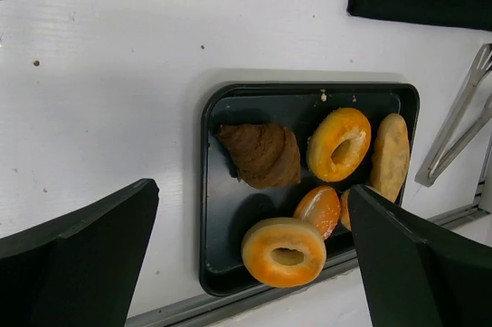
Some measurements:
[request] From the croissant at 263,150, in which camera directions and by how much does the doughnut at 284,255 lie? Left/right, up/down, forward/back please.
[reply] 0.9 inches right; 4.7 inches down; 1.8 inches forward.
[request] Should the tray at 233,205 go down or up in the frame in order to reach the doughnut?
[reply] Down.
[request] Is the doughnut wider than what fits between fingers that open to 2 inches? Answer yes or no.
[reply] Yes.
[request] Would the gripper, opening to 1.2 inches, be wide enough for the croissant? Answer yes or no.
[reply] No.
